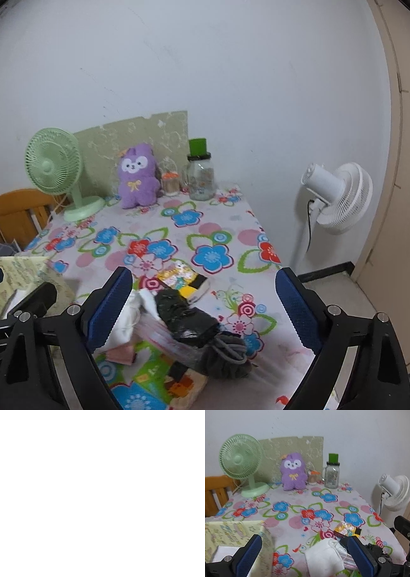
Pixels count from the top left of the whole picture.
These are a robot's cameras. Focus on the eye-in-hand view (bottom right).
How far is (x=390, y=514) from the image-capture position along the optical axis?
0.996 meters

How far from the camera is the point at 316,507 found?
1.453 feet

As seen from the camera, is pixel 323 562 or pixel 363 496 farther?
pixel 363 496

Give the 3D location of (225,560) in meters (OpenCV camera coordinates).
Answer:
(-0.061, 0.048, 0.054)

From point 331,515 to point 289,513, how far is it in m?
0.158

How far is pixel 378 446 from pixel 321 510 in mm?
686

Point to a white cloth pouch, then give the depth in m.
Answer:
[324, 559], 0.197 m

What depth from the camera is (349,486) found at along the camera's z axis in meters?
0.637

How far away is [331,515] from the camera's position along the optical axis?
393 mm

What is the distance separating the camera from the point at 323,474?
0.717 metres

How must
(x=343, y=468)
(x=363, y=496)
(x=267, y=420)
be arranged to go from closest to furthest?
(x=267, y=420) → (x=343, y=468) → (x=363, y=496)

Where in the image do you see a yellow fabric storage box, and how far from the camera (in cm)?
(231, 537), 22.1 cm

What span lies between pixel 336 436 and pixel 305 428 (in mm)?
201

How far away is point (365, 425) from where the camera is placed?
23.29 inches

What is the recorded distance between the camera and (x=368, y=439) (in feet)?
2.091

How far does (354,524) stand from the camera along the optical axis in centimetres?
34.9

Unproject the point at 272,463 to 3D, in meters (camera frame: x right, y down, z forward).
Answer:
(-0.220, -0.188, 0.661)

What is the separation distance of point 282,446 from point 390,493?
79.4cm

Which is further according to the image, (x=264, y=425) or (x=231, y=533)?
(x=264, y=425)
